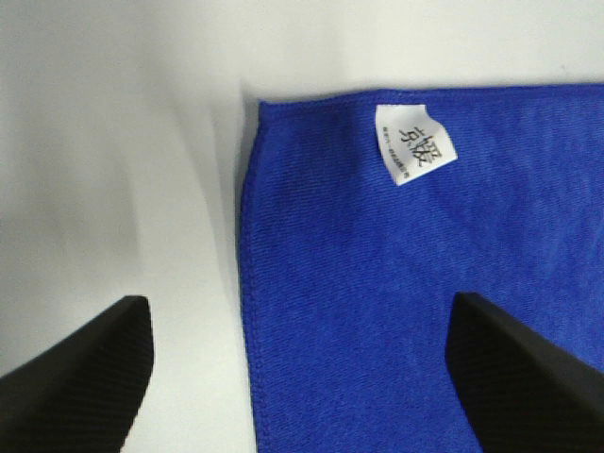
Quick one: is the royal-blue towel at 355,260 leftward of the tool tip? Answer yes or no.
No

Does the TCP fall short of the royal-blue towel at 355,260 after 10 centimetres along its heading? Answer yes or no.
No

